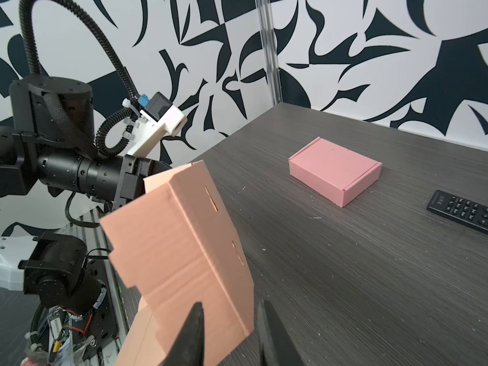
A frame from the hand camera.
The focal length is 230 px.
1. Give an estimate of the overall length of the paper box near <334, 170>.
The longest visible dimension of the paper box near <334, 170> is 0.166 m.
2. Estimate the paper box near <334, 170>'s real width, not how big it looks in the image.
Width-wise, the paper box near <334, 170> comes in at 0.116 m.
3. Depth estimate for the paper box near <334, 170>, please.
Relative to the camera, the paper box near <334, 170> sits at a depth of 0.464 m.
